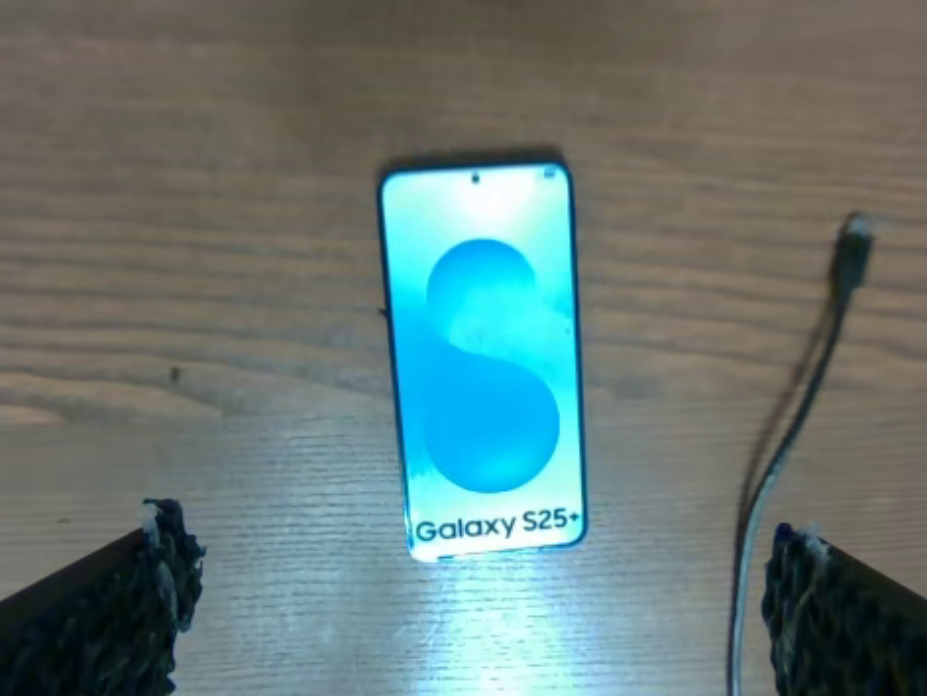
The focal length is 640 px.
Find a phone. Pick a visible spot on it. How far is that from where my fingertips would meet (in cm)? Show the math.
Where the fingertips would meet: pixel (479, 569), depth ~ 9.5 cm
Phone: pixel (478, 252), depth ~ 24.5 cm
Forward = object depth - fingertip depth = 24.5 - 9.5 = 15.0 cm
Right of the fingertips ~ -0.2 cm
Down from the fingertips ~ -6.8 cm
Distance = sqrt(forward**2 + right**2 + down**2) = sqrt(15.0**2 + (-0.2)**2 + (-6.8)**2) = 16.5 cm
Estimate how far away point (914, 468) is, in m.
0.29
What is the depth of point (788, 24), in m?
0.25
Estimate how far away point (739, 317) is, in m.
0.27
